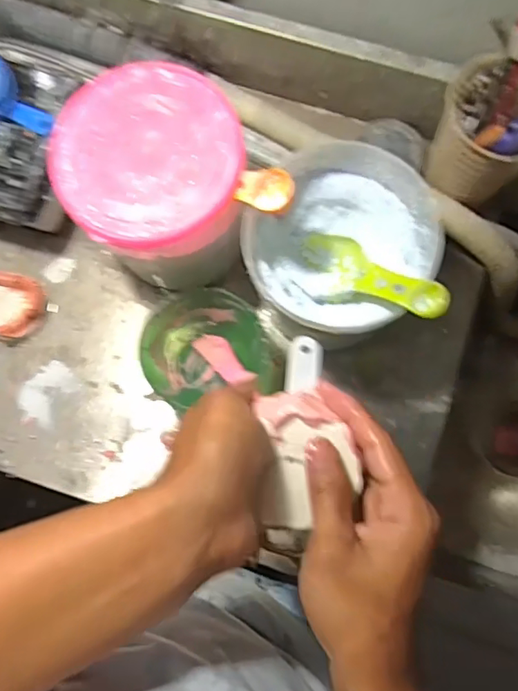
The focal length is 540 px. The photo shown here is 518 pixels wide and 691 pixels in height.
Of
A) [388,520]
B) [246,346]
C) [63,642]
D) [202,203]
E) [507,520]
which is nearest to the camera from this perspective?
[63,642]

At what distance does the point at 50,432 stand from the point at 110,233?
24.9cm

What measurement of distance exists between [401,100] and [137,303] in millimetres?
355

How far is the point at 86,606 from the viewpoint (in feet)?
0.827

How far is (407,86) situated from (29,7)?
0.408 m

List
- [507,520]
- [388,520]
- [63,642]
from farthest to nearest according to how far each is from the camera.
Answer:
[507,520]
[388,520]
[63,642]

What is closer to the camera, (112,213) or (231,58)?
(112,213)

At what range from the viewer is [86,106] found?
45.3cm

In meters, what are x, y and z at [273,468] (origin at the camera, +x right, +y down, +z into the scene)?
(0.009, 0.076, 0.337)

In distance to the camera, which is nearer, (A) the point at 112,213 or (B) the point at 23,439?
(A) the point at 112,213

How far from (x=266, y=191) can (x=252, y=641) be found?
0.331 meters

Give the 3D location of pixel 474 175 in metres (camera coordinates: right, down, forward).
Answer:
(0.200, -0.159, 0.508)

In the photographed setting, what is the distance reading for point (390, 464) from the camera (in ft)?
1.015

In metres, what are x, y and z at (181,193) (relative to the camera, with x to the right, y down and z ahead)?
(-0.062, -0.122, 0.437)

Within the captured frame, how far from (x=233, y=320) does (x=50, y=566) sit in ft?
1.102

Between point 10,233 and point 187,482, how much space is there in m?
0.465

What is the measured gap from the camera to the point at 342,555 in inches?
11.36

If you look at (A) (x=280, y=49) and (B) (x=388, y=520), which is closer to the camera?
(B) (x=388, y=520)

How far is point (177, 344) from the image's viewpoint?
0.564 meters

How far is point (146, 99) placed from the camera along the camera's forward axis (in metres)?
0.450

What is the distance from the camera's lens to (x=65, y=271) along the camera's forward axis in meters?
0.608

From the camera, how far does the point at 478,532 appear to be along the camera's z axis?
817 mm

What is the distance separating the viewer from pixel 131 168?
44.8cm
